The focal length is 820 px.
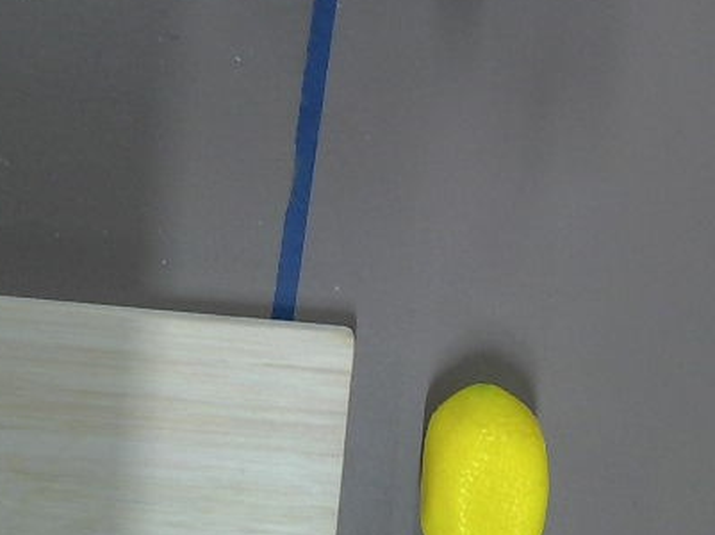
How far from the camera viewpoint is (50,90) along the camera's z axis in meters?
0.357

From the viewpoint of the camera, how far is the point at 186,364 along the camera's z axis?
1.183 ft

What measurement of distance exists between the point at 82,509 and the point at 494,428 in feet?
0.599

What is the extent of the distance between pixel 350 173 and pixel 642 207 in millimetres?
133

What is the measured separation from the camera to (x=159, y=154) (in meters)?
0.362

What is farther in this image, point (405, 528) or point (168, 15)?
point (405, 528)

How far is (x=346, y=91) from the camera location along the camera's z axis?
1.182 ft

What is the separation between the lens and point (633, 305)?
1.224 ft

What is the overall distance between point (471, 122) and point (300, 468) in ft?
0.560

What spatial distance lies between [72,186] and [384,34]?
0.497 feet

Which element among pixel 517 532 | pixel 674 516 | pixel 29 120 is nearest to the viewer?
pixel 517 532

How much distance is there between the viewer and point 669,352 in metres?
0.376

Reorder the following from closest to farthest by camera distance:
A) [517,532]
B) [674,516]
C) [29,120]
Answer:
[517,532]
[29,120]
[674,516]

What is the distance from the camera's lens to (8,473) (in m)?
0.362

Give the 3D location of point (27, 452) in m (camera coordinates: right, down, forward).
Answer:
(-0.143, 0.080, 0.361)

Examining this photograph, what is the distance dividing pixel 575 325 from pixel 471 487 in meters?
0.090

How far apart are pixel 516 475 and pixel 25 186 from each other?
0.242 metres

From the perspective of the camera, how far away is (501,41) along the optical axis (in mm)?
360

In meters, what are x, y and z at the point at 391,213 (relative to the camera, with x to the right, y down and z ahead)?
(0.015, -0.024, 0.366)

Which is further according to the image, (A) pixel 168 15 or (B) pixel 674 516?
(B) pixel 674 516

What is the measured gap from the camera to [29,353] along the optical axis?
0.358 meters

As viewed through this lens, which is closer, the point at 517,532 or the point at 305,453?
the point at 517,532

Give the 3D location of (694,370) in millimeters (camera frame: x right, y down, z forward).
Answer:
(155, 47, 377)
